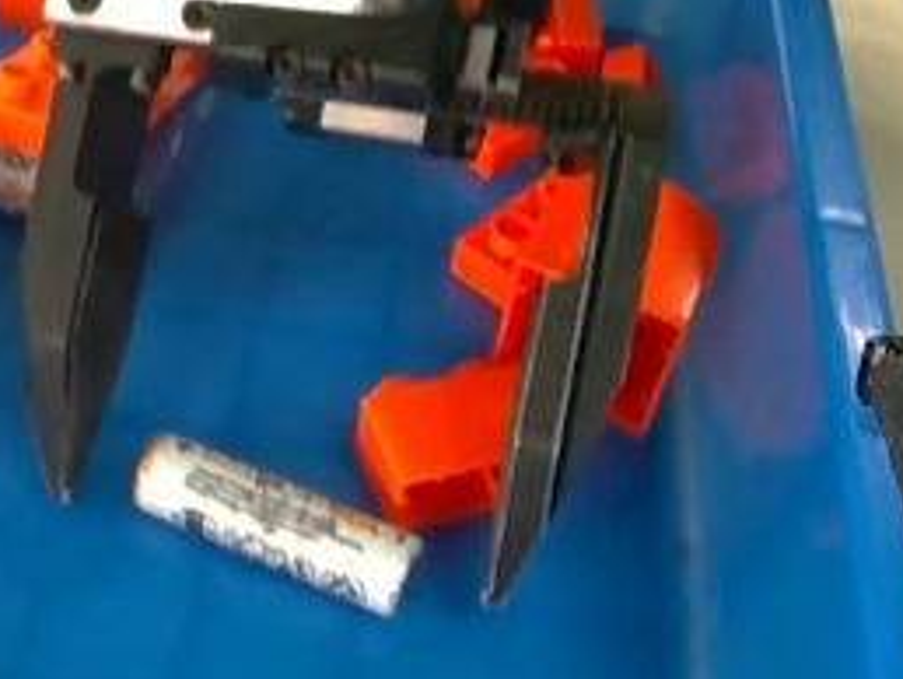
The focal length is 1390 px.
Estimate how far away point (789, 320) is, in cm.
19.5
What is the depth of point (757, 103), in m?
0.229
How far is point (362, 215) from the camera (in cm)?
26.7
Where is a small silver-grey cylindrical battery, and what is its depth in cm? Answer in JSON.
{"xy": [194, 488], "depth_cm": 21.0}
